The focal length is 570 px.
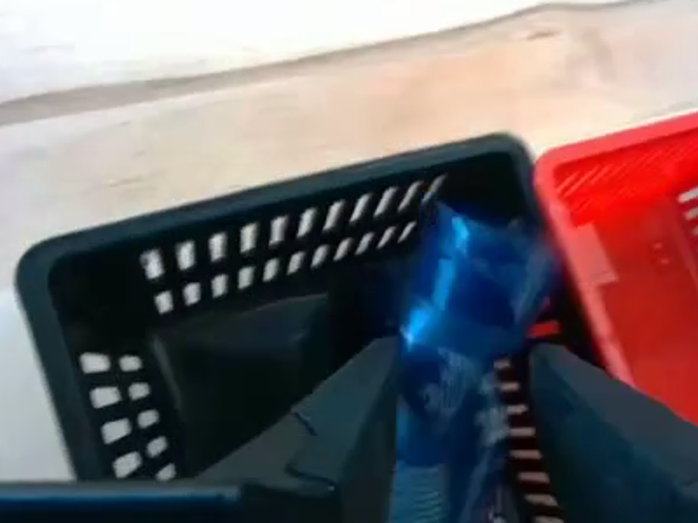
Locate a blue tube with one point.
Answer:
(452,325)

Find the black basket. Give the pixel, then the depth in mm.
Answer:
(96, 271), 120 mm

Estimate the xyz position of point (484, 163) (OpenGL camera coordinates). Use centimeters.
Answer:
(3.2, 2.3, -12.9)

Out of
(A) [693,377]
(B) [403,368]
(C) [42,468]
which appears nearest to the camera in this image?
(B) [403,368]

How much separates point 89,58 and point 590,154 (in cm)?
14.4

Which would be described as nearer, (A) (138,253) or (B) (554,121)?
(A) (138,253)

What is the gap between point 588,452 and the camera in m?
0.076

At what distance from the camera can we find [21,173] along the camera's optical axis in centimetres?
16.2

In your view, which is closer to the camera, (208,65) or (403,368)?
(403,368)

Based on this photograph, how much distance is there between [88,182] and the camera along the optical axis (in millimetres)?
165

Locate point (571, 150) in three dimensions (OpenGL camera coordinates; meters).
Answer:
(0.055, 0.027, -0.133)

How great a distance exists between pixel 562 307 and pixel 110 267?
97 mm

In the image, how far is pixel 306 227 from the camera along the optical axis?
13.1cm

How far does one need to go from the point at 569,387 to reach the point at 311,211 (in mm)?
66

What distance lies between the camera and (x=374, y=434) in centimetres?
7.6

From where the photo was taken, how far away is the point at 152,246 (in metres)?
0.117

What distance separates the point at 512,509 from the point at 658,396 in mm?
74

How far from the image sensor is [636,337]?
19.5 centimetres

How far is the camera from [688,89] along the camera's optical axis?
0.236 metres
